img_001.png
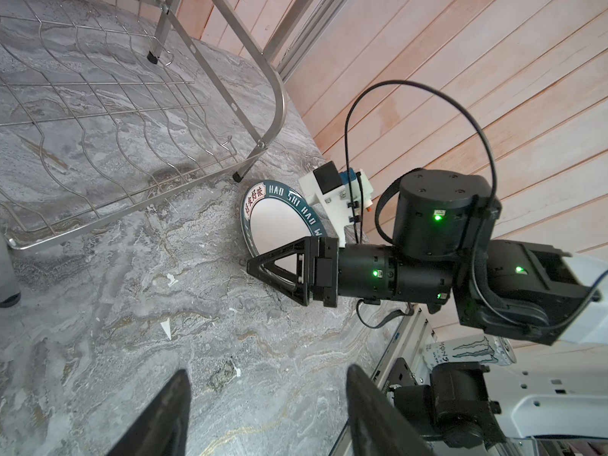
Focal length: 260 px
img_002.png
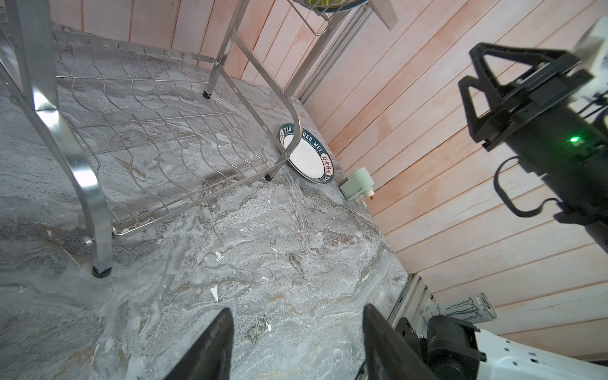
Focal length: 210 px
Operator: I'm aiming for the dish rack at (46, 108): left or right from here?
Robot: left
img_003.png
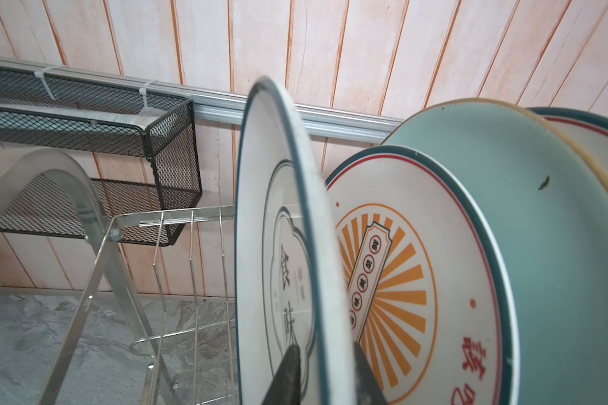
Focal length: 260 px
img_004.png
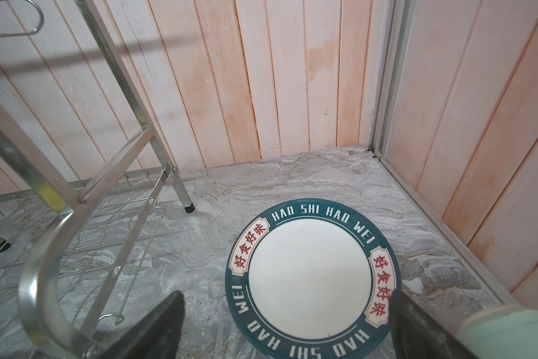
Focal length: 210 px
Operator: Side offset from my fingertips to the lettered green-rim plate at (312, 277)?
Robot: 35 mm right
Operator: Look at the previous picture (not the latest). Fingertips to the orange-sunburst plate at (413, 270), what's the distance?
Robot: 70 mm
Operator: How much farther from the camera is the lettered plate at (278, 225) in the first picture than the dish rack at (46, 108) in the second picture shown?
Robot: 307 mm
